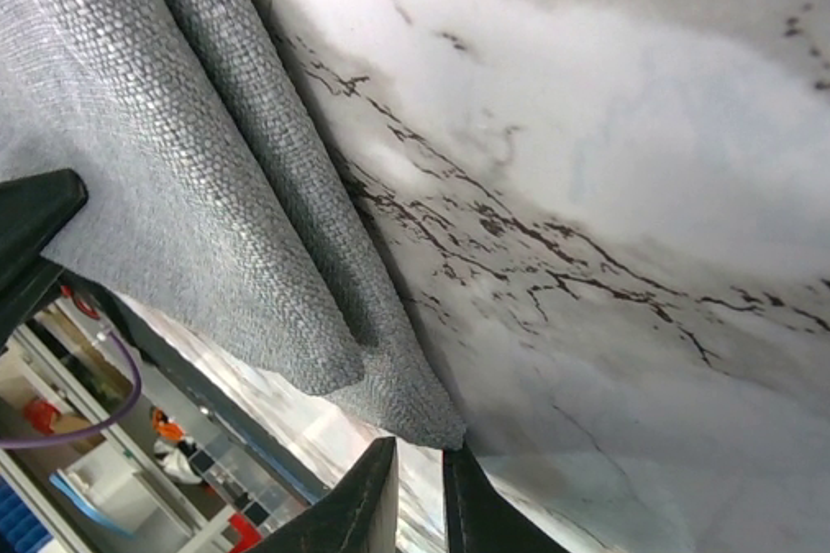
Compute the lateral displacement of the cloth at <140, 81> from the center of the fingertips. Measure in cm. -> left by 3.5
